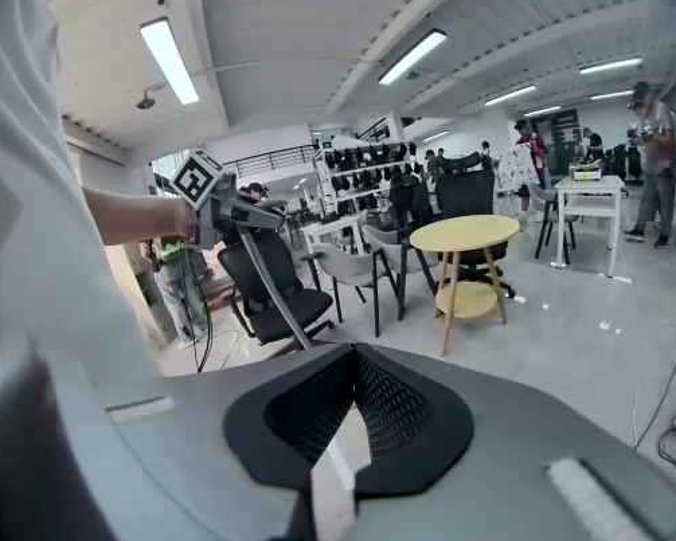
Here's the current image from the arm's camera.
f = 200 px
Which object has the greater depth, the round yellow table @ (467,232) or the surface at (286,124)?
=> The surface at (286,124) is further away.
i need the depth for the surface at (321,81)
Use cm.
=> The depth is 229.4 cm.
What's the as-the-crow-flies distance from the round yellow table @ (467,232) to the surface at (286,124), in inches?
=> Looks like 138.7 in.
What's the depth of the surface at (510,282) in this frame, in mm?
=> The depth is 1437 mm.
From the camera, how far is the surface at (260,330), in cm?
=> It's about 114.8 cm away.
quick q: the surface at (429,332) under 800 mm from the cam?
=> no
